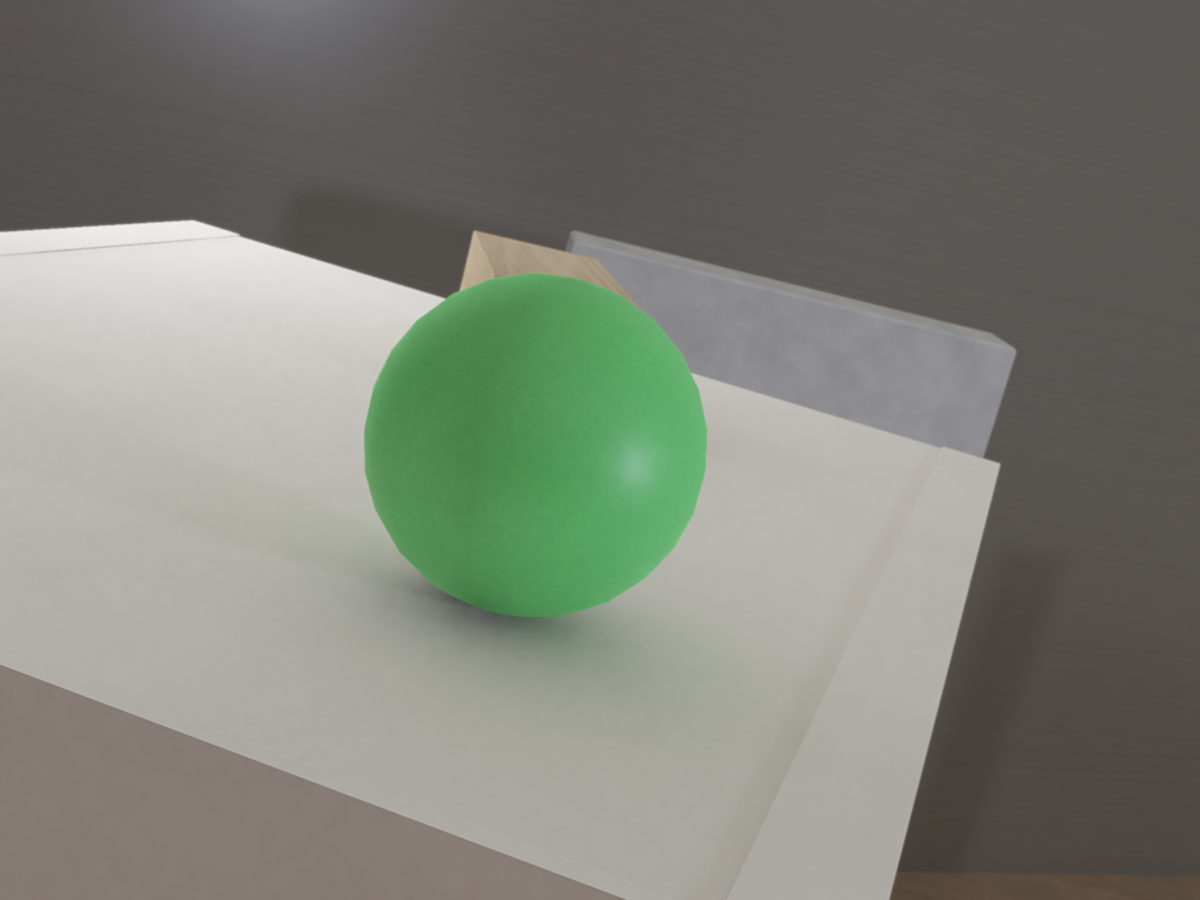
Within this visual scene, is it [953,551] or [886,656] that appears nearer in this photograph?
[886,656]

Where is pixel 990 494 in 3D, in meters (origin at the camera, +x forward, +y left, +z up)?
(0.406, -0.094, -0.011)

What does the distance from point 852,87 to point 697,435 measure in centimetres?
324.8

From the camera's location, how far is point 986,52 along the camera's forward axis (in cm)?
345.5

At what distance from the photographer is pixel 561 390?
8.46 inches

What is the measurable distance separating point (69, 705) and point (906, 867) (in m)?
4.110

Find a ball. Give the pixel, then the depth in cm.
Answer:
(535, 445), 21.4 cm

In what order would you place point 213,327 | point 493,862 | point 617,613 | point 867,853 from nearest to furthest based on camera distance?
point 493,862
point 867,853
point 617,613
point 213,327

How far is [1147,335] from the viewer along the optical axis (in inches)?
152.08

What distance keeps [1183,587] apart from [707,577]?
4.147 metres

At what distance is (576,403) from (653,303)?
2106 mm

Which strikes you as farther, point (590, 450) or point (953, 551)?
point (953, 551)

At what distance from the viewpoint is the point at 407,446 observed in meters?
0.220

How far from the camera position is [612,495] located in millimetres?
217

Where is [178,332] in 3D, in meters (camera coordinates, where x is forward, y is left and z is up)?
(0.358, 0.090, 0.025)

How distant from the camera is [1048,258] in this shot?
3.682m

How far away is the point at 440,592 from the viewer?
242mm

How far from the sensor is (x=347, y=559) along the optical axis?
0.246 m
